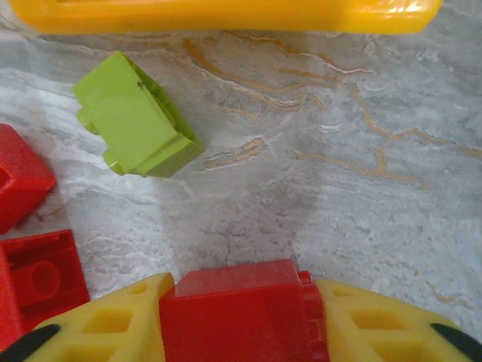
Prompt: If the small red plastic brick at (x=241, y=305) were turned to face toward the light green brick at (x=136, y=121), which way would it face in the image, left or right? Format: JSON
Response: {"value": "left"}

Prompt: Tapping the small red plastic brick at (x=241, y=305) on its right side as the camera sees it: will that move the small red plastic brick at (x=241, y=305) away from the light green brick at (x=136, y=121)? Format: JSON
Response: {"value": "no"}

